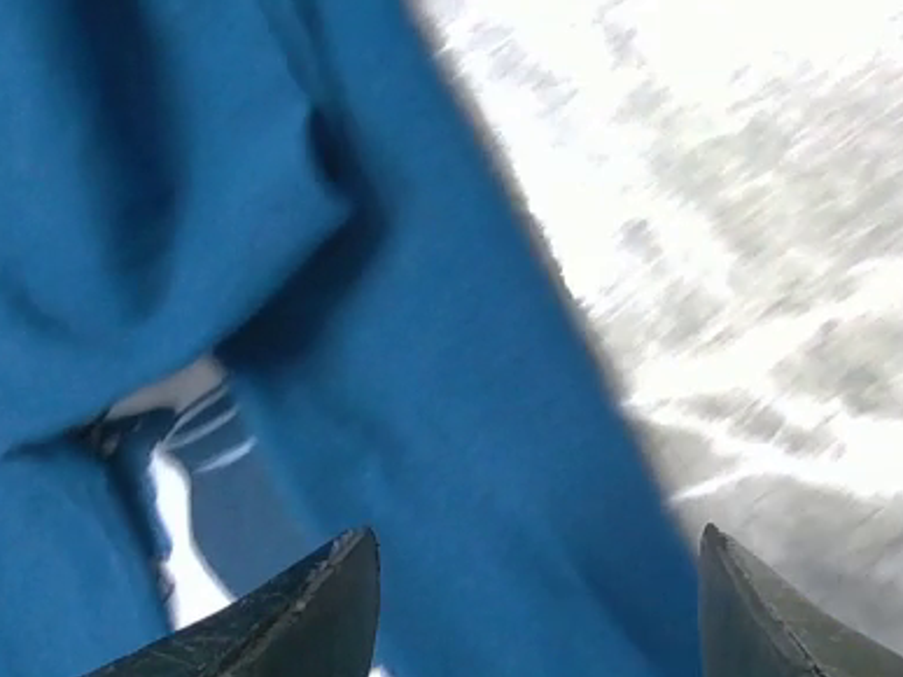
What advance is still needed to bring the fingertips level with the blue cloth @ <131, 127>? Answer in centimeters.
8.7
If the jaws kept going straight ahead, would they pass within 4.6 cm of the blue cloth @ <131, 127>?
No.
